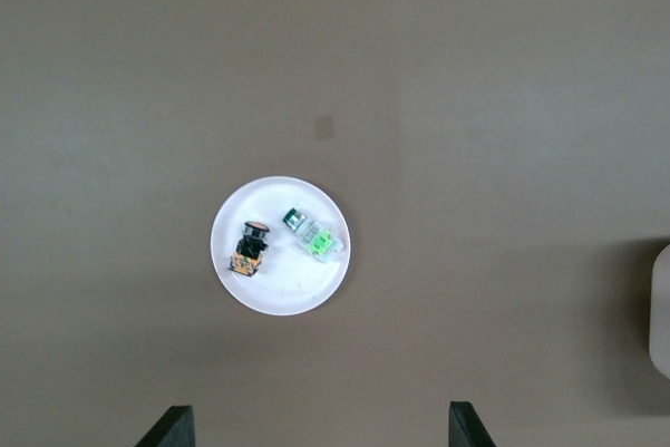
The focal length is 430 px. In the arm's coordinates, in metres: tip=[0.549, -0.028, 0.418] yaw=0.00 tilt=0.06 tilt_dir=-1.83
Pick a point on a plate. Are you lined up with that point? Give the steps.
Plate: at (292, 283)
Going straight down, the gripper lands at: (348, 251)
Gap right in the picture ≈ -0.078 m
Gap up in the picture ≈ -0.045 m
Picture right, in the arm's axes = (cos(yaw), sin(yaw)) = (cos(0.00), sin(0.00)) = (1.000, 0.000)
Picture up, in the arm's axes = (-sin(yaw), cos(yaw)) = (0.000, 1.000)
Move = gap right × picture right + gap up × picture up = -0.078 × (1.000, 0.000) + (-0.045) × (0.000, 1.000) = (-0.078, -0.045) m
Target = tip + move = (0.549, -0.028) + (-0.078, -0.045) = (0.471, -0.073) m
Length of the move = √((-0.078)² + (-0.045)²) = 0.090 m
Lined up (within 0.02 m)? 0.090 ≥ 0.02, so no
